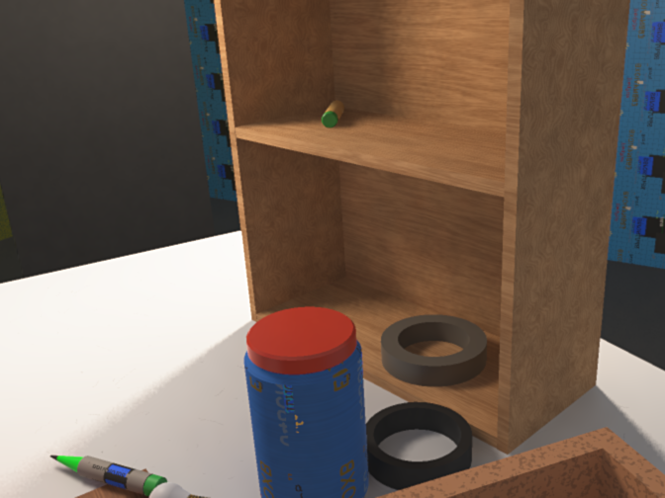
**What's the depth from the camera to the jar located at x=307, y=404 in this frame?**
~495 millimeters

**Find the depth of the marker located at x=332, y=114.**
~741 millimeters

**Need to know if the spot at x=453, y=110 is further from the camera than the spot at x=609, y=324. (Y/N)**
N

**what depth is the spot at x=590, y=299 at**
~636 millimeters

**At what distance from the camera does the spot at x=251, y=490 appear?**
~582 millimeters

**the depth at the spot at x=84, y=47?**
~1871 millimeters

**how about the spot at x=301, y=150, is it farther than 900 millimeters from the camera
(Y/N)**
N

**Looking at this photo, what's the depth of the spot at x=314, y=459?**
~513 millimeters

